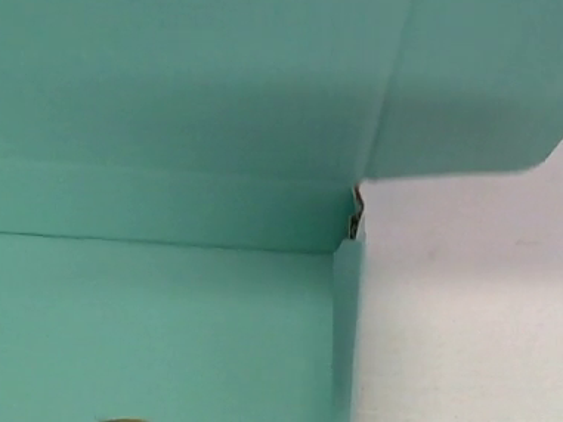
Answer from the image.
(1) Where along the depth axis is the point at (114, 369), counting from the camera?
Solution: Somewhere near 173 mm.
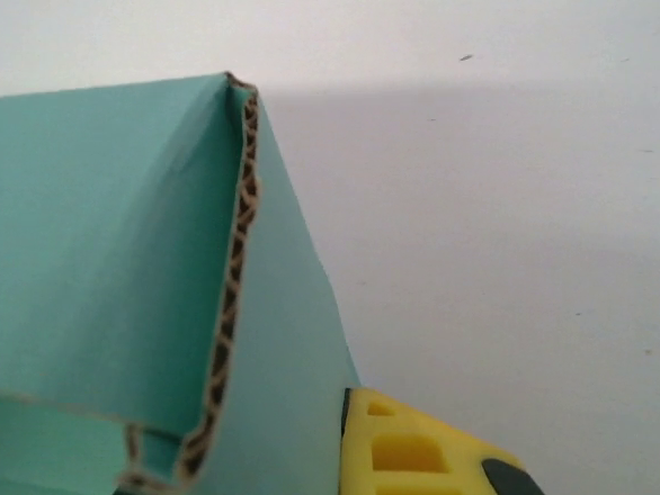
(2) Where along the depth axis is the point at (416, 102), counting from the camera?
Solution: Somewhere near 157 mm.
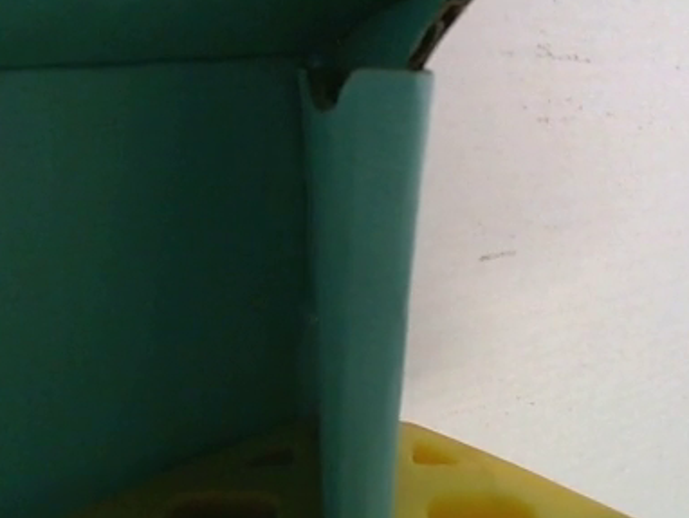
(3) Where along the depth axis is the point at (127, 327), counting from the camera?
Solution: Somewhere near 73 mm.
